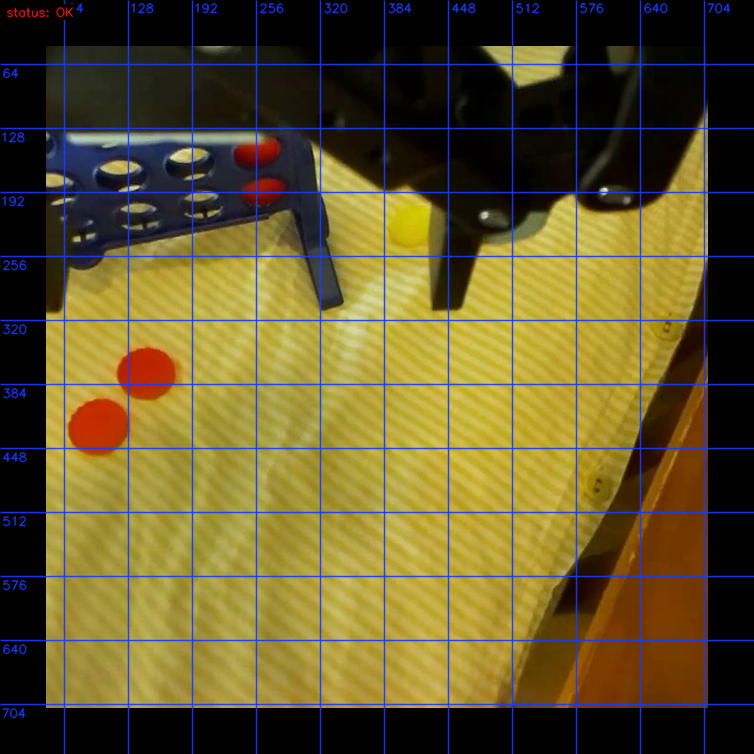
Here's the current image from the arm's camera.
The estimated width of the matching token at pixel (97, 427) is 0.034 meters.
